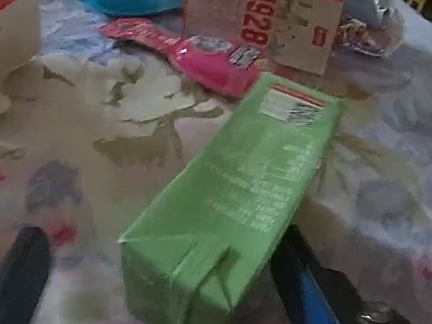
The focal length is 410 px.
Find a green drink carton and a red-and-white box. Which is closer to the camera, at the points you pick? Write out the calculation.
Green drink carton: at (235, 204), depth ≈ 10.1 cm
Red-and-white box: at (264, 10), depth ≈ 19.6 cm
Depths: 10.1 < 19.6
Closer to the camera: green drink carton
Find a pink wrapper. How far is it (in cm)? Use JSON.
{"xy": [195, 53], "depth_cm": 19.0}
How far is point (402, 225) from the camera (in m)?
0.148
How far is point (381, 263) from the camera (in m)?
0.136
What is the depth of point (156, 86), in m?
0.187
